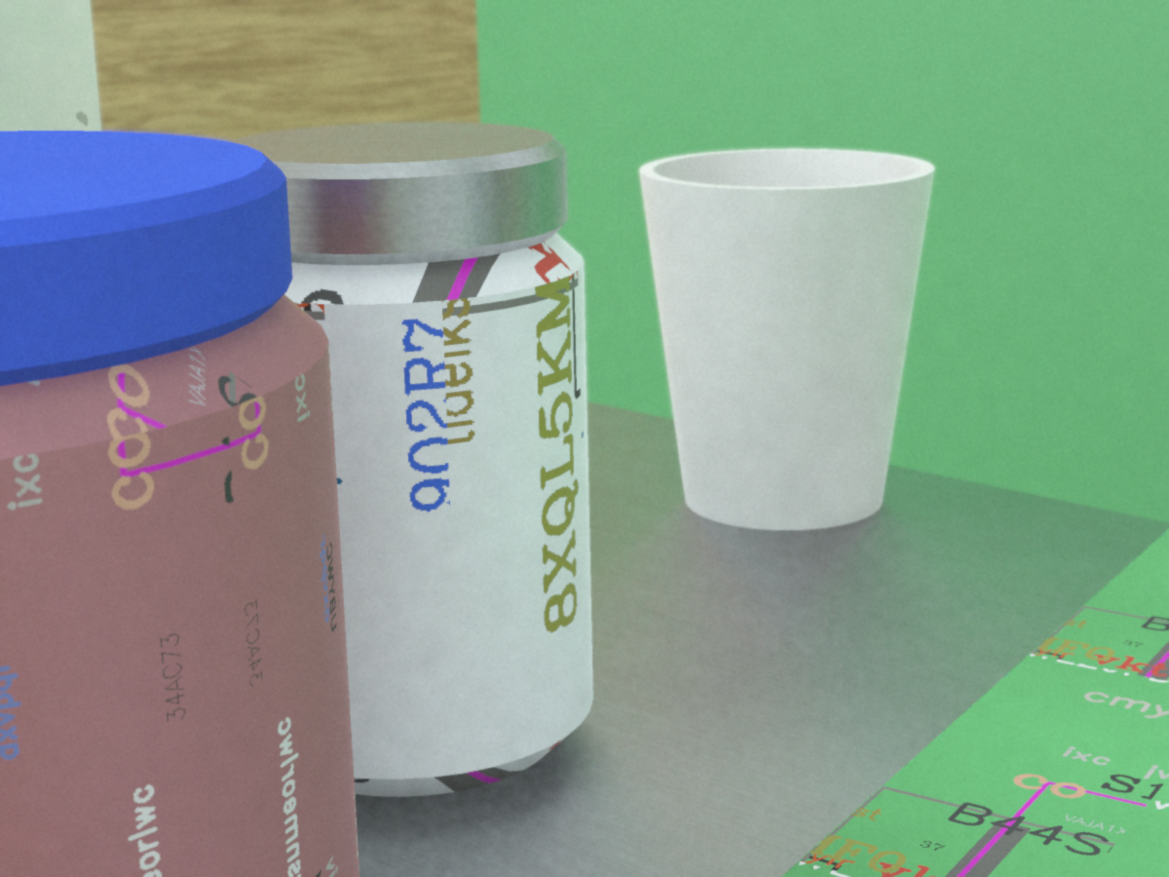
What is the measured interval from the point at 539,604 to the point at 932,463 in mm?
611

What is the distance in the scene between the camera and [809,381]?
422mm

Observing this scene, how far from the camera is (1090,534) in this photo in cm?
42.9

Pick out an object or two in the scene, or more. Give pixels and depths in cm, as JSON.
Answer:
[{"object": "jar", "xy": [450, 438], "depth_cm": 29.0}]

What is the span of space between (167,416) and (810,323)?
0.254 m

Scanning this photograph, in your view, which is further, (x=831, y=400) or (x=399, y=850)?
(x=831, y=400)

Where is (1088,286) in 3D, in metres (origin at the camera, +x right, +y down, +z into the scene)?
(0.214, -0.064, 0.820)

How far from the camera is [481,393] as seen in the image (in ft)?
0.953

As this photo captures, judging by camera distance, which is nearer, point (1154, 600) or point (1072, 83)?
point (1154, 600)

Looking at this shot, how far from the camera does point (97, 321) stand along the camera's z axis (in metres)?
0.176

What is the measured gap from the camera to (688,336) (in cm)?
43.0

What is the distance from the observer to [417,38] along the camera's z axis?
328.5 cm

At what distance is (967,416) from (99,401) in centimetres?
73.1

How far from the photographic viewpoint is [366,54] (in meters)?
3.252

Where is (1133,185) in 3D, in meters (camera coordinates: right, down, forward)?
(0.226, -0.104, 0.796)

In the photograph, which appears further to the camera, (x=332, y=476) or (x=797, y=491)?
(x=797, y=491)

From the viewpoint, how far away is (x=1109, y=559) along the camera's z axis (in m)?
0.413

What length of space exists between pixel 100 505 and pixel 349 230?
114 mm
